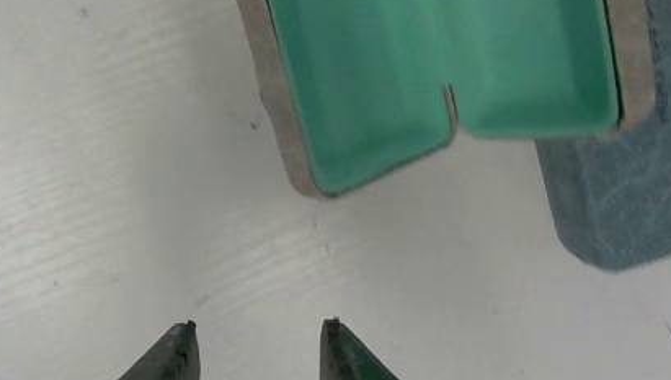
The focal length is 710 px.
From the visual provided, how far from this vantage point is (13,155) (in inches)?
9.98

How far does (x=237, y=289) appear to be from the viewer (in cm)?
27.7

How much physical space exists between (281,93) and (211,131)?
5.0cm

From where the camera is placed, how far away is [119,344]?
274 mm

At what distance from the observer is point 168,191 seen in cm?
26.5

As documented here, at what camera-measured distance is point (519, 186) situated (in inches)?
11.25

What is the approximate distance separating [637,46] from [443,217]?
0.328ft

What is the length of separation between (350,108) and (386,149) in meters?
0.019

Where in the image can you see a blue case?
(665, 103)

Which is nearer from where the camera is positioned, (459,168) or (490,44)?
(490,44)

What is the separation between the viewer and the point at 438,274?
28.8 cm

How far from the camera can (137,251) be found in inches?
10.53

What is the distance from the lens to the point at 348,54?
25.6cm

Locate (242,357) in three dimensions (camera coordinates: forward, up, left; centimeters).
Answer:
(28.2, -6.9, 3.9)

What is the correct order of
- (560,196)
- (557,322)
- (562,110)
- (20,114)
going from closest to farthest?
1. (562,110)
2. (20,114)
3. (560,196)
4. (557,322)

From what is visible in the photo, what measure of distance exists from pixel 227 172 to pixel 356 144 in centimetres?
5.1

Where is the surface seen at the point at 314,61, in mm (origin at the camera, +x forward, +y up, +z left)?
(251, 44, 8)

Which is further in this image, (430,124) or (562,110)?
(430,124)
